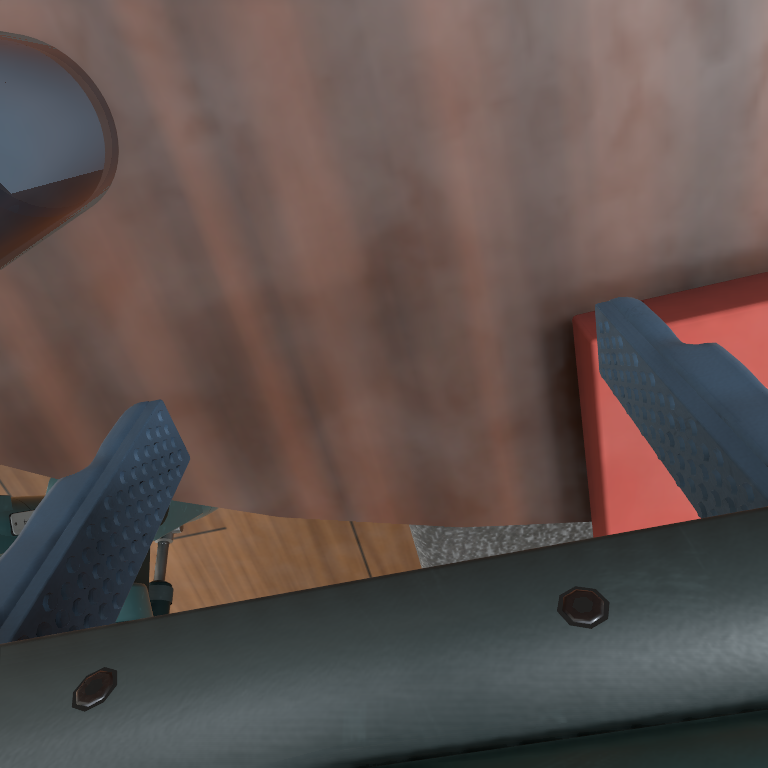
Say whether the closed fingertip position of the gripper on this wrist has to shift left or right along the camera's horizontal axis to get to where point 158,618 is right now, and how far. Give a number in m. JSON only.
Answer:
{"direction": "left", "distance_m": 0.025}

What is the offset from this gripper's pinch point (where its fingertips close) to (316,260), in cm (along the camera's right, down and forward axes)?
(-2.4, -4.6, 6.7)

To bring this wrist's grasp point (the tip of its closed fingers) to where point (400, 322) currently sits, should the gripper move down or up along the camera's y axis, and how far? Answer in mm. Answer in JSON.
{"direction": "up", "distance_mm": 25}

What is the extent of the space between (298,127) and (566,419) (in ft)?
0.518

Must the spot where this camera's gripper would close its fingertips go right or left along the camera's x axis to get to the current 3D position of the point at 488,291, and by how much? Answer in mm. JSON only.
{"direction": "right", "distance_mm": 41}

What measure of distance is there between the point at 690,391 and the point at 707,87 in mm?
143

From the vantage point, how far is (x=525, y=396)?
24.9 centimetres

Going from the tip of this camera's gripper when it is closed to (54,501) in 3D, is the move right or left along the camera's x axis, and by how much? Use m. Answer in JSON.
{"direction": "left", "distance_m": 0.066}

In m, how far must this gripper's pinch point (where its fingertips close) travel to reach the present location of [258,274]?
0.093

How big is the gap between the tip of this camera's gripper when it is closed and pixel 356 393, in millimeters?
95

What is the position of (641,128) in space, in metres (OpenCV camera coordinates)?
(0.087, -0.086, 0.199)

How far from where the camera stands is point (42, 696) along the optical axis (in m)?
0.062

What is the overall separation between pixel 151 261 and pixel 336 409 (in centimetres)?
9.2

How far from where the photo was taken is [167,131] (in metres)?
0.198

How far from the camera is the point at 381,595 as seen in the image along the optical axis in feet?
0.208

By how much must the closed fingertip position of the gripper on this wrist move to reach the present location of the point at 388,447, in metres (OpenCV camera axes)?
(0.003, 0.028, 0.108)

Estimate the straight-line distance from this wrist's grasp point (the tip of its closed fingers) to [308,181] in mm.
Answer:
92

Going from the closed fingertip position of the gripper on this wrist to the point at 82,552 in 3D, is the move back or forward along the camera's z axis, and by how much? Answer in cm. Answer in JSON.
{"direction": "back", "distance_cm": 4.2}

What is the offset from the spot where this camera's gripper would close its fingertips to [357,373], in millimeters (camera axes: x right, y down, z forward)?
(-10, -5, 90)

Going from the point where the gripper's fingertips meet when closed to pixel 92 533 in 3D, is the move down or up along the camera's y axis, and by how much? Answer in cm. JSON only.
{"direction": "down", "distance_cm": 2.8}
